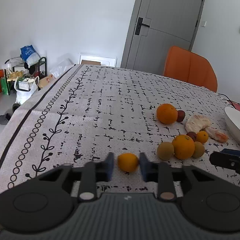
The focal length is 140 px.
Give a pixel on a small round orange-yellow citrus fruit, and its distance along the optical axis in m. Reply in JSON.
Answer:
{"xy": [128, 162], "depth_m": 0.156}

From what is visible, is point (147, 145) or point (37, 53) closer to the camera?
point (147, 145)

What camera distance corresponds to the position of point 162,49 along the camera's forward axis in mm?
1541

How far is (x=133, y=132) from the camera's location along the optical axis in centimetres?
22.7

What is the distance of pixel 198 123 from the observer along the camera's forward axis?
260 mm

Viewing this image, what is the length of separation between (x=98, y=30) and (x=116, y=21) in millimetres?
239

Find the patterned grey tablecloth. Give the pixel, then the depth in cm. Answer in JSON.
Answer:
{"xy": [95, 114], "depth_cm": 24.3}

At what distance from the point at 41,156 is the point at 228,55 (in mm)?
1506

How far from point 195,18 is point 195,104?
5.730 feet

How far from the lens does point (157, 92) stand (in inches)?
14.82

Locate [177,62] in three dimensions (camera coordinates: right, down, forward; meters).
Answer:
(0.348, -0.354, 0.737)

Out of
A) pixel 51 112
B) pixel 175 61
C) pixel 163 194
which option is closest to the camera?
pixel 163 194

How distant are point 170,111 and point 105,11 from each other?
1.626 metres

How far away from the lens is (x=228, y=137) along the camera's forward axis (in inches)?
10.46

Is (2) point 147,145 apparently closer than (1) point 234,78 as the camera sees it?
Yes

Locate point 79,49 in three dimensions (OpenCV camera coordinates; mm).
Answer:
(-514, -877, 1504)

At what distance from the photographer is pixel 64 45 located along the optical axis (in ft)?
4.763

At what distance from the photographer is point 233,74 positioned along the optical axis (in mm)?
864

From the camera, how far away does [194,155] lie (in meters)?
0.193
